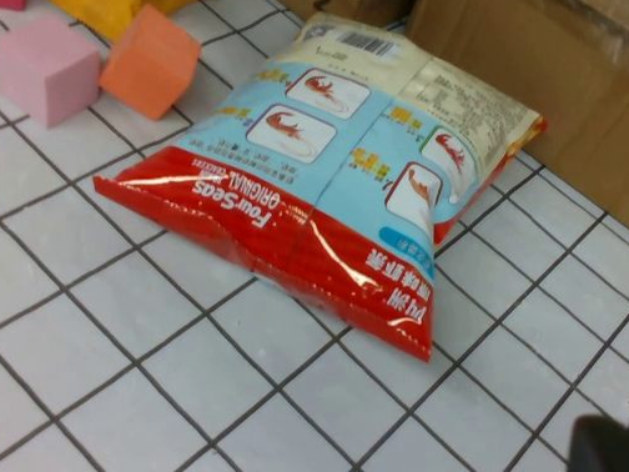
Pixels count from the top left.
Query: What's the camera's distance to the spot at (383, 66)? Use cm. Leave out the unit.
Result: 39.5
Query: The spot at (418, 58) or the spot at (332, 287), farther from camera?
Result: spot at (418, 58)
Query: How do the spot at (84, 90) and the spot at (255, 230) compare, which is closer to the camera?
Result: spot at (255, 230)
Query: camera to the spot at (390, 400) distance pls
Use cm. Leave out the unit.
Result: 34.2
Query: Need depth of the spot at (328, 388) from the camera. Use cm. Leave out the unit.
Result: 33.7
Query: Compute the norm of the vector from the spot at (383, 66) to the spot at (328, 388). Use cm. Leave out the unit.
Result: 16.9
